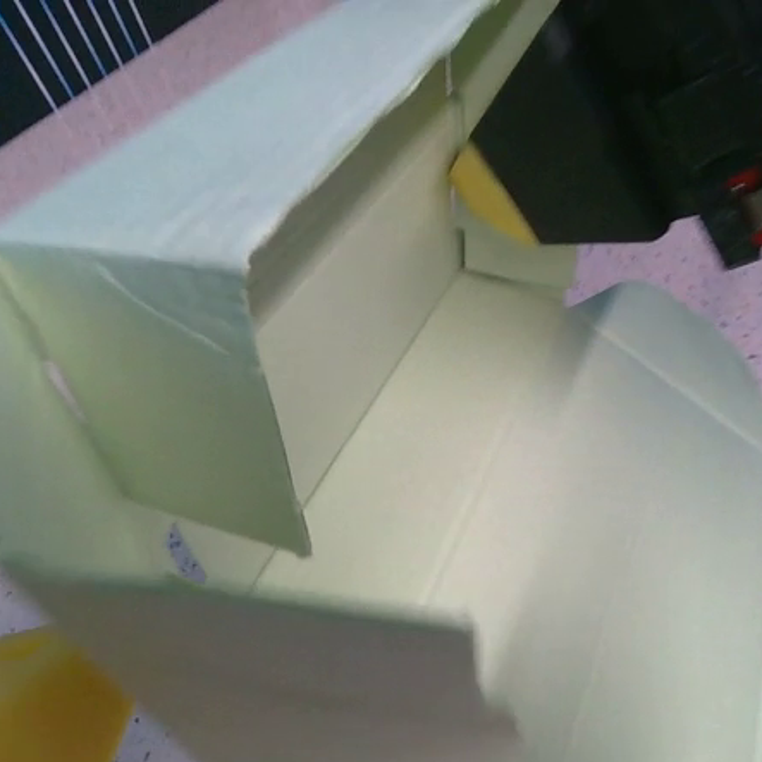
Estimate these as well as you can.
* **the paper box near <556, 516> ahead of fingertips along the tool axis (centimeters):** 8.6
* **the paper box near <556, 516> L/R of the gripper:** right
